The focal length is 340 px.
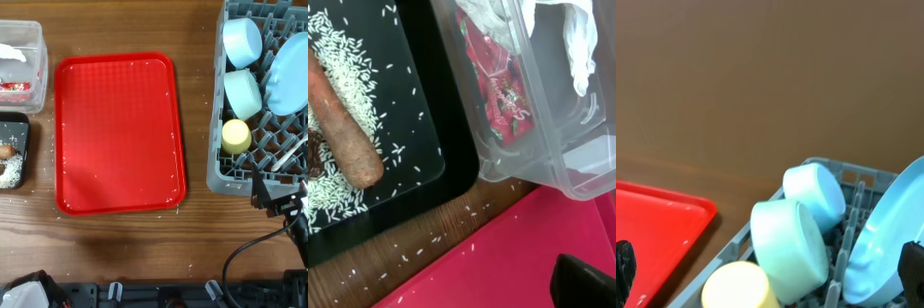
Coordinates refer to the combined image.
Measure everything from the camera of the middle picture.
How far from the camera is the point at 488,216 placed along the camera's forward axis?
35.3 cm

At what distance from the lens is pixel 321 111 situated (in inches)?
9.30

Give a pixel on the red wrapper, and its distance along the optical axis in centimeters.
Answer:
(494, 80), 32.6 centimeters

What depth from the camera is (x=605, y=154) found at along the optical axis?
329mm

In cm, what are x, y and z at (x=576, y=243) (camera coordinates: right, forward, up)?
(12.7, 41.6, -10.3)

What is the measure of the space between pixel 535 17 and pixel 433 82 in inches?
5.51

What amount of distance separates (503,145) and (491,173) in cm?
3.0

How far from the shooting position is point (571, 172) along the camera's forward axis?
0.300 metres

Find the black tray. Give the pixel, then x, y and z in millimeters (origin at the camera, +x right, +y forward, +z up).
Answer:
[412, 80], at (-45, 299, 66)

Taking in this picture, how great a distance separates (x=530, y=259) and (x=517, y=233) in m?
0.035

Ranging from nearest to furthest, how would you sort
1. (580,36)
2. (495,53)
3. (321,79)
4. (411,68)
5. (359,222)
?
(321,79) < (359,222) < (411,68) < (495,53) < (580,36)

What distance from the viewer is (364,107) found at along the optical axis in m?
0.274

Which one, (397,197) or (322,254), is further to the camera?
(397,197)

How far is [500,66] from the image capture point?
329 millimetres

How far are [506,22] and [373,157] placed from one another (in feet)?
0.441

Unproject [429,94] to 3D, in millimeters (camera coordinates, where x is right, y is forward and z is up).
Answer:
(-30, 302, 54)

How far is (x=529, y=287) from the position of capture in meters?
0.380

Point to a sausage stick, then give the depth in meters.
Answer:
(335, 111), 0.238 meters

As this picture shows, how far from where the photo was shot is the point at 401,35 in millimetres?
292

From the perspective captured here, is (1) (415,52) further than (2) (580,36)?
No
